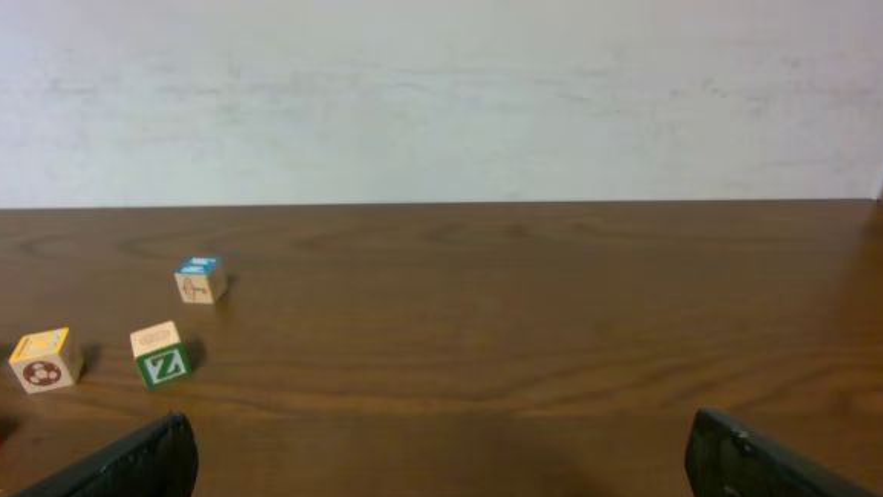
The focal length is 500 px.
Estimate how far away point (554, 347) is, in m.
0.376
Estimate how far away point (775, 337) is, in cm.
38.1
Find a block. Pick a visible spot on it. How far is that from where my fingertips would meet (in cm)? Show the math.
Where the fingertips would meet: pixel (430, 455), depth: about 9.5 cm
Block: pixel (46, 358), depth: about 33.5 cm
Forward = object depth - fingertip depth = 33.5 - 9.5 = 24.0 cm
Right of the fingertips: about -26.2 cm
Down from the fingertips: about 2.3 cm
Distance = sqrt(forward^2 + right^2 + down^2) = sqrt(24.0^2 + (-26.2)^2 + 2.3^2) = 35.6 cm
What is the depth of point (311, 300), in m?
0.439
